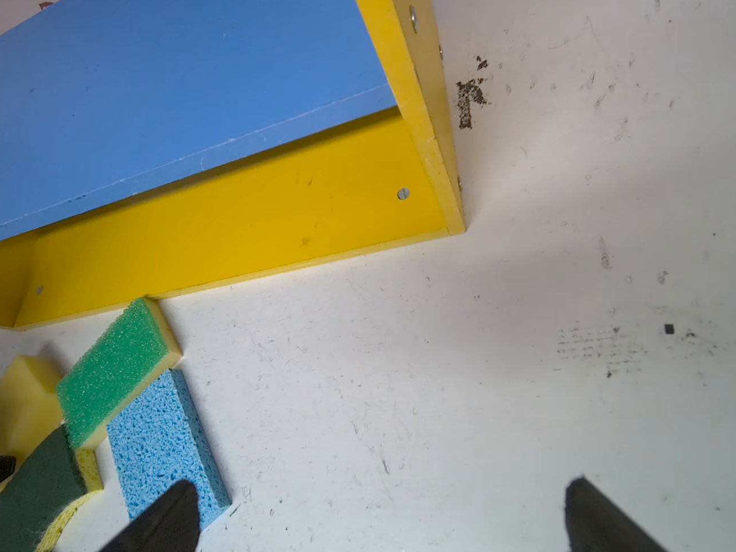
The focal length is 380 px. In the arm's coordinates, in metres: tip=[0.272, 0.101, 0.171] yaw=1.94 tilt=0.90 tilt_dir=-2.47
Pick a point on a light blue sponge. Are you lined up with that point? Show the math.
Light blue sponge: pixel (163, 454)
Where the gripper would land if it went straight down: (470, 464)
Gap right in the image ≈ -0.236 m
Gap up in the image ≈ 0.006 m
Image right, in the arm's axes = (cos(yaw), sin(yaw)) = (cos(1.94), sin(1.94)) = (-0.361, 0.933)
Image up, in the arm's axes = (-sin(yaw), cos(yaw)) = (-0.933, -0.361)
Move = gap right × image right + gap up × image up = -0.236 × (-0.361, 0.933) + 0.006 × (-0.933, -0.361) = (0.080, -0.222) m
Goal = tip + move = (0.272, 0.101) + (0.080, -0.222) = (0.352, -0.121) m
Distance to move = √(0.080² + (-0.222)²) = 0.236 m
Lined up (within 0.02 m)? 0.236 ≥ 0.02, so no
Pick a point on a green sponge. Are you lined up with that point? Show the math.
Green sponge: pixel (136, 350)
Where the gripper would land if it went straight down: (470, 464)
Gap right in the image ≈ -0.280 m
Gap up in the image ≈ 0.084 m
Image right, in the arm's axes = (cos(yaw), sin(yaw)) = (cos(1.94), sin(1.94)) = (-0.361, 0.933)
Image up, in the arm's axes = (-sin(yaw), cos(yaw)) = (-0.933, -0.361)
Move = gap right × image right + gap up × image up = -0.280 × (-0.361, 0.933) + 0.084 × (-0.933, -0.361) = (0.023, -0.292) m
Goal = tip + move = (0.272, 0.101) + (0.023, -0.292) = (0.295, -0.191) m
Distance to move = √(0.023² + (-0.292)²) = 0.293 m
Lined up (within 0.02 m)? 0.293 ≥ 0.02, so no
